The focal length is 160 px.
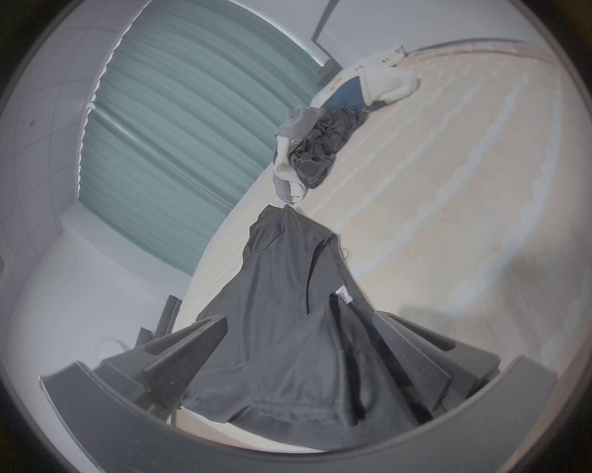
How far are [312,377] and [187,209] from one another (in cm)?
214.2

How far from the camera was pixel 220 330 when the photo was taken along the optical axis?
0.081m

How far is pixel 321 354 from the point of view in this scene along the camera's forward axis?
0.383 feet

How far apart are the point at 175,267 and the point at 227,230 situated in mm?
2074

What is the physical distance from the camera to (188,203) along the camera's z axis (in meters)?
1.666

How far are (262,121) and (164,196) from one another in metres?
1.431

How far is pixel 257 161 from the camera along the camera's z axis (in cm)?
150.0

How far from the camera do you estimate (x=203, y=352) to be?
0.061m

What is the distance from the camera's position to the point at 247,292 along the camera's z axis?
295mm

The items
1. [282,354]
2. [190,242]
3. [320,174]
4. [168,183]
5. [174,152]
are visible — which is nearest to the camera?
[282,354]

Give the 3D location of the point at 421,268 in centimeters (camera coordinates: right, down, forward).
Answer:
(10.2, 2.6, 10.8)

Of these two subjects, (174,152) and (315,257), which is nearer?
(315,257)

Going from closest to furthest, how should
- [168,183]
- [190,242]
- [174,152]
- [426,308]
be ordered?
[426,308]
[174,152]
[168,183]
[190,242]

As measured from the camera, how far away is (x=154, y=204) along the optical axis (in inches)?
62.37

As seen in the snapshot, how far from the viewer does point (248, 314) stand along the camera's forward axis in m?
0.256

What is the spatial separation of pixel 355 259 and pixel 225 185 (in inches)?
69.28

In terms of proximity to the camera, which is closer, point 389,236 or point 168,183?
point 389,236

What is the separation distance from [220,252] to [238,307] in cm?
54.8

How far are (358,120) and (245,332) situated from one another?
522 millimetres

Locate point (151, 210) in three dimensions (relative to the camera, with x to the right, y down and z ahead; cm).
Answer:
(-187.4, -33.8, 161.8)

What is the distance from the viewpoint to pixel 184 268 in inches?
90.57

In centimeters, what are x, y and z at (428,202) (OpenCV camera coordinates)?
(13.1, -3.4, 12.7)

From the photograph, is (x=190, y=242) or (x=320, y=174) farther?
(x=190, y=242)
